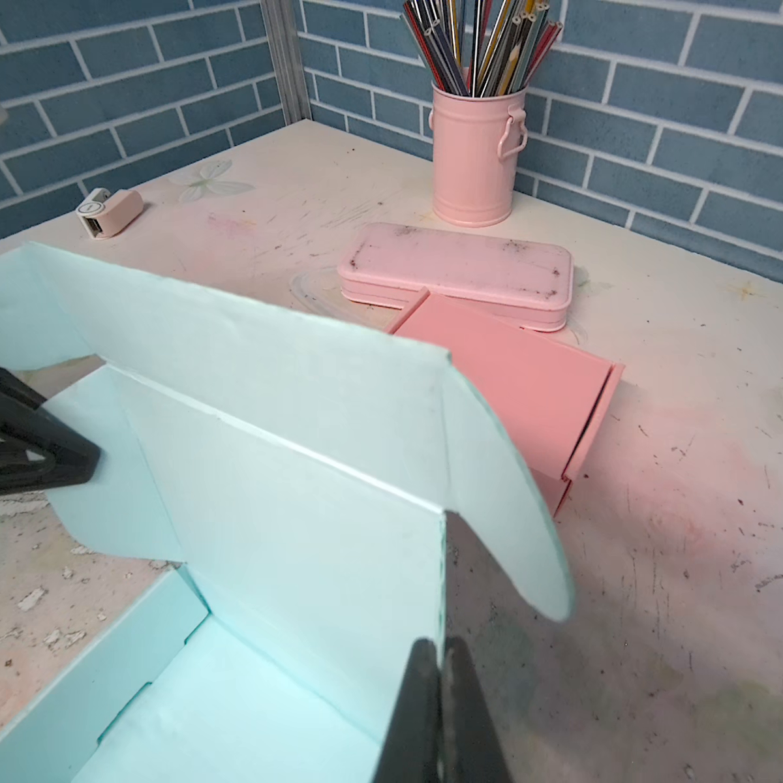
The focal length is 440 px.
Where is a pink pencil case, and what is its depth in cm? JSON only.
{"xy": [508, 275], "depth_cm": 37.8}
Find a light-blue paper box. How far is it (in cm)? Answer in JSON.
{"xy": [295, 438], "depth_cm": 11.7}
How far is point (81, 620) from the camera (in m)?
0.23
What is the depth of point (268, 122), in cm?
72.3
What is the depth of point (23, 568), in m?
0.25
